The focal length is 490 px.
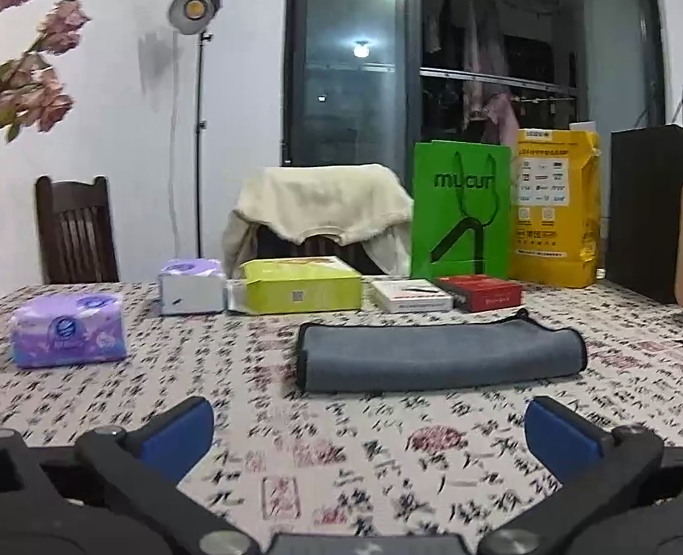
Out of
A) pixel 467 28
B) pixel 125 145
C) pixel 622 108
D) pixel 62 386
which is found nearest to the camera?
pixel 62 386

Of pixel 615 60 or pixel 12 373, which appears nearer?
pixel 12 373

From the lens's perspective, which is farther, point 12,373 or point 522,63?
point 522,63

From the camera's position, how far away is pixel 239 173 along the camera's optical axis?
7.079 ft

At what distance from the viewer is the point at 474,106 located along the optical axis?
11.027ft

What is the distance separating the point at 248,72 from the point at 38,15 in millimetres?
1333

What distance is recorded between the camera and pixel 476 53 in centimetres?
330.8

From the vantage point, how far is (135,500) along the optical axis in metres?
0.068

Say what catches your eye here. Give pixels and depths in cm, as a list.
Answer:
- grey towel [440,358]: 45.6 cm
- patterned tablecloth [348,473]: 31.4 cm
- lime box [302,286]: 72.4 cm
- black box [663,210]: 75.7 cm
- towel stand tissue packs [68,332]: 47.8 cm
- yellow bag [558,210]: 88.2 cm

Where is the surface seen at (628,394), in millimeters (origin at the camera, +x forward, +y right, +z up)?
(408, 277, -114)

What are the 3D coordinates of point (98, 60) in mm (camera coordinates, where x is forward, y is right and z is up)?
(1296, -769, 673)

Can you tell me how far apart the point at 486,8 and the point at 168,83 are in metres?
2.566

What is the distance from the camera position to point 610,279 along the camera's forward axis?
0.961 m

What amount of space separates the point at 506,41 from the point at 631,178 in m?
3.032

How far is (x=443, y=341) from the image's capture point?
0.507 m

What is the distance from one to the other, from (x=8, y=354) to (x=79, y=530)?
1.954 feet

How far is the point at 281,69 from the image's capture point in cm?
214.0

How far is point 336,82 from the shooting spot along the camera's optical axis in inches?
91.42
